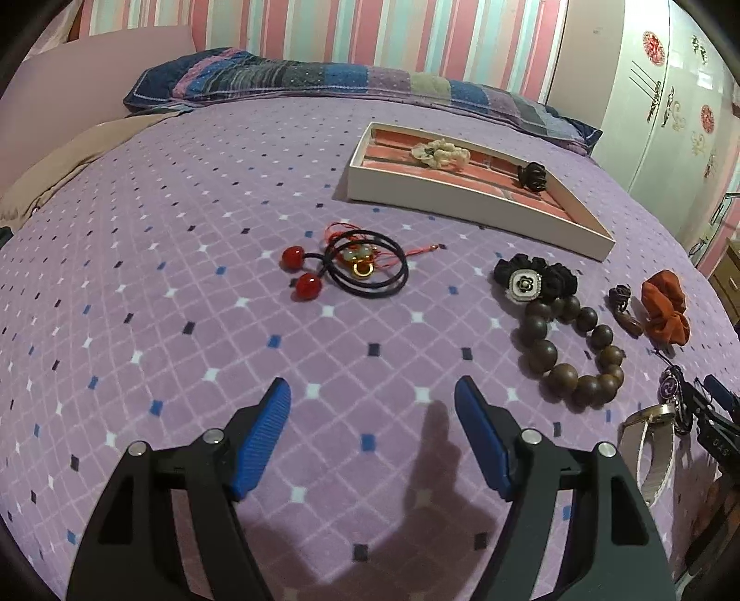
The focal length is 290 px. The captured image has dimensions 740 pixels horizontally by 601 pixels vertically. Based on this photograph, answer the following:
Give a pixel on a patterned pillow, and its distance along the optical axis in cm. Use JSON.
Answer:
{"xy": [324, 79], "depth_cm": 79.3}

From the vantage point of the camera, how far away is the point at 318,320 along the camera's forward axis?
0.511 ft

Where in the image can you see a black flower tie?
[532,278]

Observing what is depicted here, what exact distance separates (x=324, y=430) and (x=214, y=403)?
53 mm

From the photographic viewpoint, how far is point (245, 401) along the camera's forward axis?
11.6 cm

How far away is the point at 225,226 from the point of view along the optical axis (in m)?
0.207

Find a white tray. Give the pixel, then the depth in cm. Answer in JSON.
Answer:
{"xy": [467, 206], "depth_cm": 24.9}

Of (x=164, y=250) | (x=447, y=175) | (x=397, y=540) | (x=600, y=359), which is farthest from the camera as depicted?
(x=447, y=175)

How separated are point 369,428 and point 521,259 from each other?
0.549ft

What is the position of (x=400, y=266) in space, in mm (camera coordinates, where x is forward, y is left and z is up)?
(196, -20, 26)

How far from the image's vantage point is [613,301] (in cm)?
19.6

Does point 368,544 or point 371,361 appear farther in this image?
point 371,361

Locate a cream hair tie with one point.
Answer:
[440, 153]

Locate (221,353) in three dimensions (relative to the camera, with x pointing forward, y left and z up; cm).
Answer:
(13.1, 7.7, -2.6)

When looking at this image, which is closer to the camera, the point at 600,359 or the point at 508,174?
the point at 600,359

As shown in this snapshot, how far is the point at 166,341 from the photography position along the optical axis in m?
0.128

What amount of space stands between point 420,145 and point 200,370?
1.284ft

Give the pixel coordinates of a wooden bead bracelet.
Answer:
(569, 347)

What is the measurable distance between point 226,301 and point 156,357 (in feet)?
0.180

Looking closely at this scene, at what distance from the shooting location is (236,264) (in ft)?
0.582

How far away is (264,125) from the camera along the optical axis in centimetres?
47.1

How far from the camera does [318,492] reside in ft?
0.312
